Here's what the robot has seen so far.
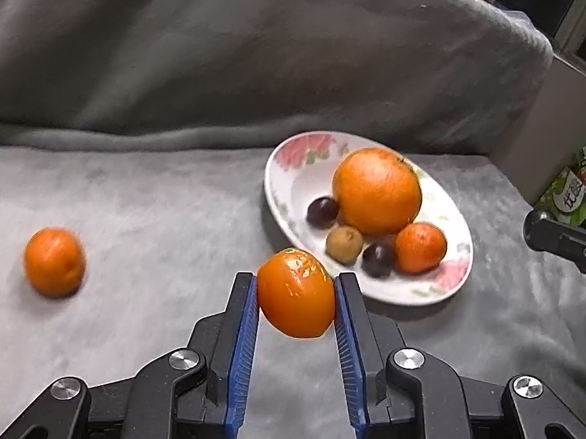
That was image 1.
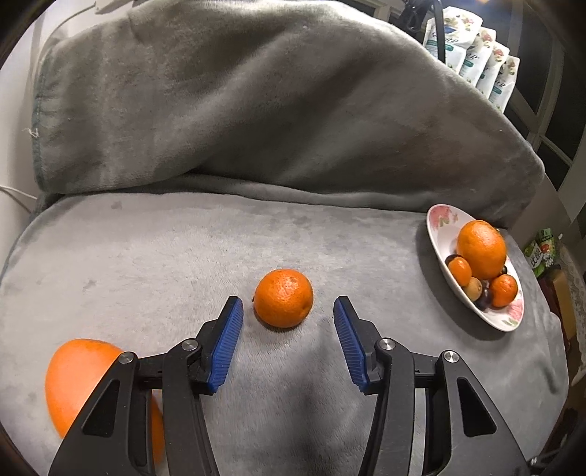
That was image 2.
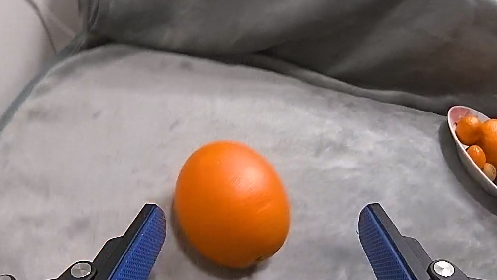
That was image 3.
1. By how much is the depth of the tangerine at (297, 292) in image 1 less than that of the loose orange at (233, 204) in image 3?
3 cm
